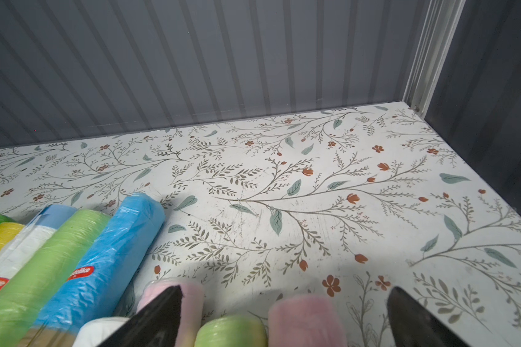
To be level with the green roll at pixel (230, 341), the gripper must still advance 13 millimeters.
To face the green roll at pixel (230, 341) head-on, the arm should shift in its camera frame down.
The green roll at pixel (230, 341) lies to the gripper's left.
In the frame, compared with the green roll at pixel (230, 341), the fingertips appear higher.
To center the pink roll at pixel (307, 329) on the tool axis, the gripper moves 12 millimeters right and 48 millimeters down.
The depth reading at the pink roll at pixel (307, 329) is 130 millimeters.
